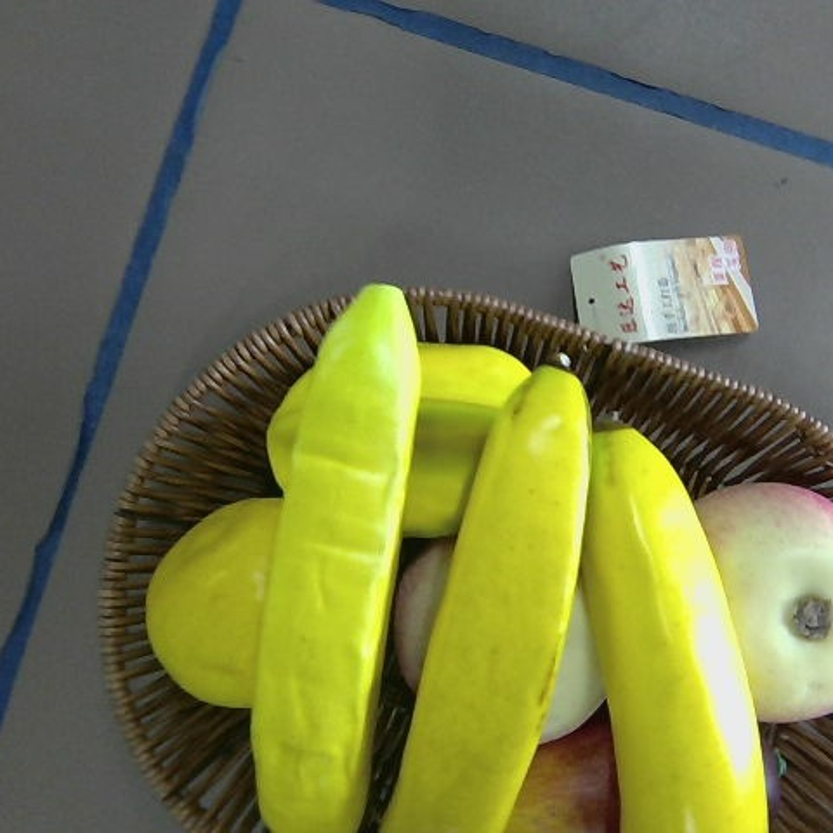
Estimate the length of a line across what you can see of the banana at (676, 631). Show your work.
True size ≈ 4.0 cm
Endpoints: (596, 644), (731, 623)
Apparent size = sqrt((731 - 596)^2 + (644 - 623)^2) = 137 px
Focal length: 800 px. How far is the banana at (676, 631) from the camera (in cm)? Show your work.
Distance = focal length * true size / apparent size = 800 * 4.0 / 137 = 23.4 cm
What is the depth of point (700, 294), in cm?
32.8
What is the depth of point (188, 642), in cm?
25.4
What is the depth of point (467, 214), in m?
0.335
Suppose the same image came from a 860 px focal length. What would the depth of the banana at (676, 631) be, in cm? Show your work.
Distance = focal length * true size / apparent size = 860 * 4.0 / 137 = 25.1 cm
